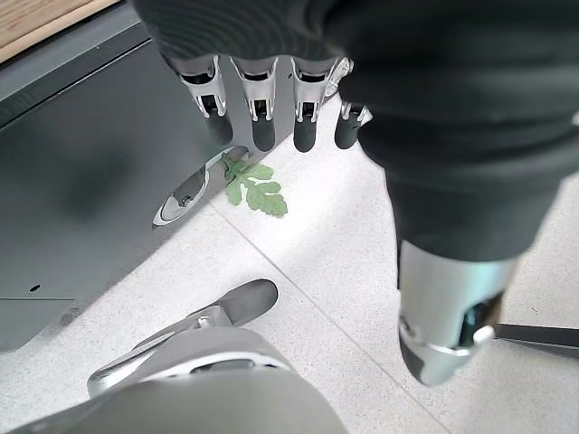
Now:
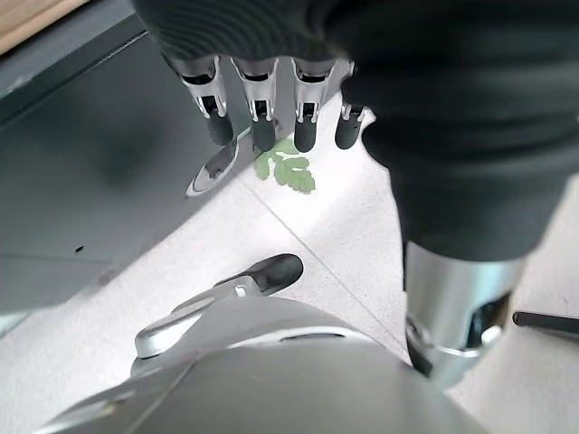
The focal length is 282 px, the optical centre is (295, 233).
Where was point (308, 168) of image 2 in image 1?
[279, 192]
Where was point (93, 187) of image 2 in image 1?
[44, 225]
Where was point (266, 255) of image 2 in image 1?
[240, 282]
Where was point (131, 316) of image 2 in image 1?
[96, 357]
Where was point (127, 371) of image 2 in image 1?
hidden
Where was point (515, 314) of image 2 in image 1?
hidden
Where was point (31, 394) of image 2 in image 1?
out of view
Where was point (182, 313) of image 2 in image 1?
[138, 354]
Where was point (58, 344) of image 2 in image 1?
[16, 391]
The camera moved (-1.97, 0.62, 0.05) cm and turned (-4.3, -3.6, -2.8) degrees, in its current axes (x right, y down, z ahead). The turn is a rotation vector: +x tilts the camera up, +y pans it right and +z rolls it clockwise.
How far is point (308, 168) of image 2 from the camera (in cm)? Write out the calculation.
In image 1: (279, 192)
Lens distortion: small
Without the rotation = (279, 192) rotated by (4.3, 3.6, 2.8) degrees = (299, 170)
Parallax in x = 299 − 308 = -9 px, too small to triangulate
Depth ≈ 65.5 cm
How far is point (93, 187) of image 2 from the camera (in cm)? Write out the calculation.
In image 1: (44, 225)
Lens distortion: small
Without the rotation = (44, 225) rotated by (4.3, 3.6, 2.8) degrees = (74, 193)
Parallax in x = 74 − 93 = -19 px
Pixels from centre = 74 − 295 = -221 px
Depth = (focal length × move right − pixels from centre × move ahead) ÷ parallax = (282 × (-1.97) − (-221) × 0.05) ÷ (-19) = (-555.54 − (-11.05)) ÷ (-19) = -544.49 ÷ (-19) = 28.7 cm
